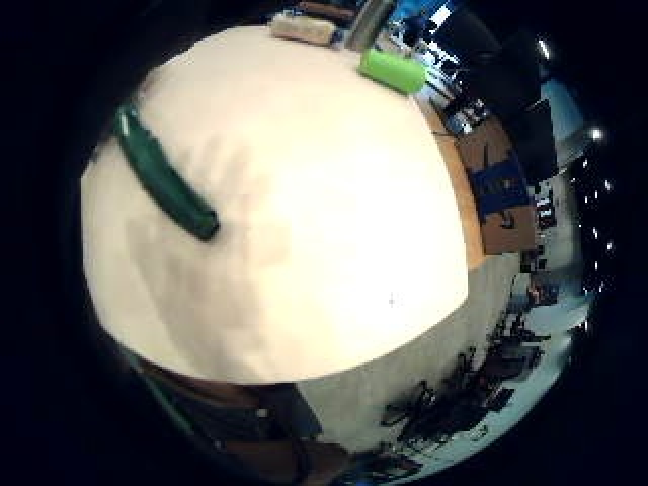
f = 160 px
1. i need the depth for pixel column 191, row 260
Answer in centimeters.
9.5
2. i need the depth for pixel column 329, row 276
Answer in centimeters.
13.4
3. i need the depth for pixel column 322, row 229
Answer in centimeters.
13.9
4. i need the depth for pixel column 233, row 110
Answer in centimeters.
12.6
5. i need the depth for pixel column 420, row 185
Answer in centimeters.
19.3
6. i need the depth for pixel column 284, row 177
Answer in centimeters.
13.4
